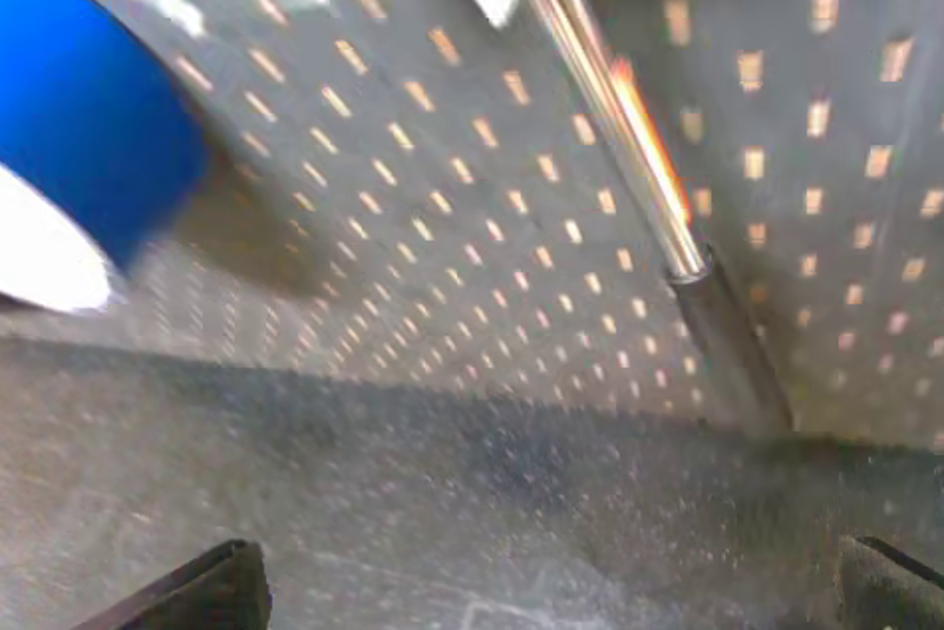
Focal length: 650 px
Which direction along each gripper axis, and how far, to get the fingertips on the tape roll at 36,156 in centimetres? Return JSON. Positive means right and down and forward.
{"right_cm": -11.9, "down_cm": -4.3, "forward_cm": 7.6}
